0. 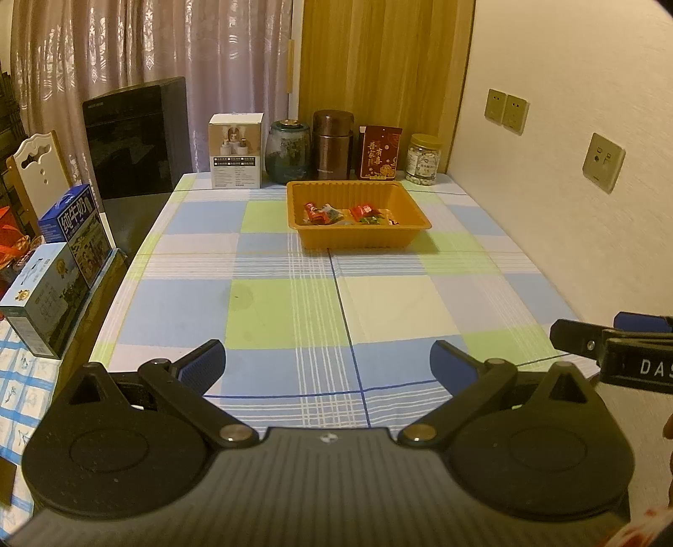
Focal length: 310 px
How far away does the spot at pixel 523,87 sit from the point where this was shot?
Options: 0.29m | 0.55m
0.55m

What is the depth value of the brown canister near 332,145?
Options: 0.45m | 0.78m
0.78m

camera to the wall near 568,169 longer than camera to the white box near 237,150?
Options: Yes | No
No

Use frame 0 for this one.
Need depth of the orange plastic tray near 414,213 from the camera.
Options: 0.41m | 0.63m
0.63m

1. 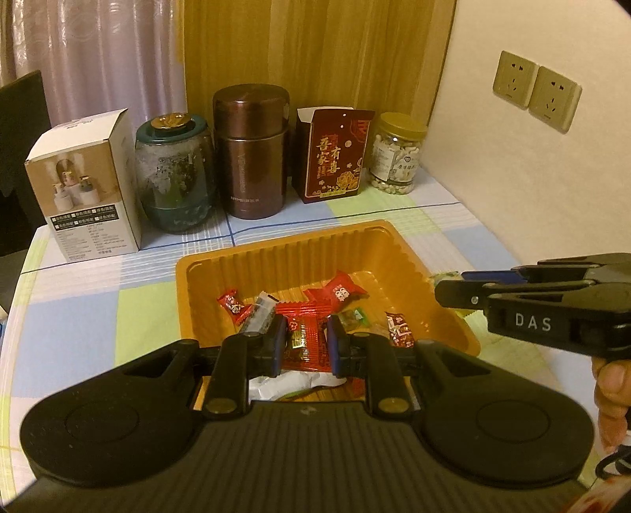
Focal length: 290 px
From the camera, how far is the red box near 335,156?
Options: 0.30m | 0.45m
0.45m

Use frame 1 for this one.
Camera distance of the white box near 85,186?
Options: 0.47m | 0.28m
0.28m

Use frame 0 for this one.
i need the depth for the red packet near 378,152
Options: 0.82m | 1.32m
0.82m

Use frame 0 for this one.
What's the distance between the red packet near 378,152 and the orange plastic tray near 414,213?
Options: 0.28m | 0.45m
0.28m

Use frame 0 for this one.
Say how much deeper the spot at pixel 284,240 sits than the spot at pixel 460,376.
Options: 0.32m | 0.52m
0.52m

